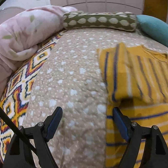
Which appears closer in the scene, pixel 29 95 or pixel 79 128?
pixel 79 128

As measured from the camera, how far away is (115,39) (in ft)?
0.859

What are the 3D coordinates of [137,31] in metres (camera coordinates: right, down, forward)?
(0.320, -0.325, 0.319)

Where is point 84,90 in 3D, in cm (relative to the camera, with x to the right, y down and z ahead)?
(0.1, 1.3, 15.6)

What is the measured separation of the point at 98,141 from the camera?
101 millimetres

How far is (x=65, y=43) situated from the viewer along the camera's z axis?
282 mm

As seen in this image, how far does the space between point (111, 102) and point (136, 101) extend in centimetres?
4.8

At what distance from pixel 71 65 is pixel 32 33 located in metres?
0.252

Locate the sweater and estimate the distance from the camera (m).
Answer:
(146,80), 0.125 m

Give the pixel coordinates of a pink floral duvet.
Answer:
[10,41]

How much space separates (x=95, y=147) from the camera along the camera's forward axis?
0.314ft

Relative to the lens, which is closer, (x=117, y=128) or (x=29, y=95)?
(x=117, y=128)

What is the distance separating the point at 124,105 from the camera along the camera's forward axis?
0.389ft

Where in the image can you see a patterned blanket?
(18, 90)

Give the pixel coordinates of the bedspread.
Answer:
[69,77]

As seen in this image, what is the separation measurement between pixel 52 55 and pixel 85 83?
16.9 cm

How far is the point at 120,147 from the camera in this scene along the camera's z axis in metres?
0.082

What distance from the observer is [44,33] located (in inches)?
11.85

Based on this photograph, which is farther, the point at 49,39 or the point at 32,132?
the point at 49,39

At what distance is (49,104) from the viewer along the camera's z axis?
0.148 meters

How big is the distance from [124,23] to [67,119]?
0.432m
